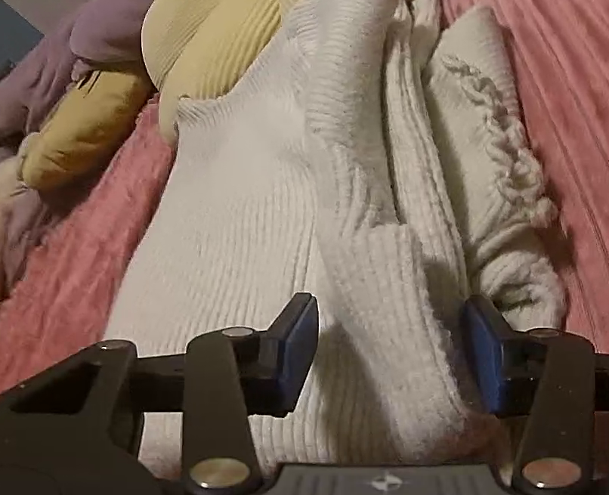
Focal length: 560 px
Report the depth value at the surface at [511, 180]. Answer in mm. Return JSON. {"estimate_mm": 165}
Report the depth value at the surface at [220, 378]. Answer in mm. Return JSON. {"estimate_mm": 86}
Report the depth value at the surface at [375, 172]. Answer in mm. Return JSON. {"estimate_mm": 159}
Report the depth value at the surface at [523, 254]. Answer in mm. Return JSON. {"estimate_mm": 160}
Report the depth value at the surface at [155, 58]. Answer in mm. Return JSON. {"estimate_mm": 597}
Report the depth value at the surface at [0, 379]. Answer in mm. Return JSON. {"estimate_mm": 707}
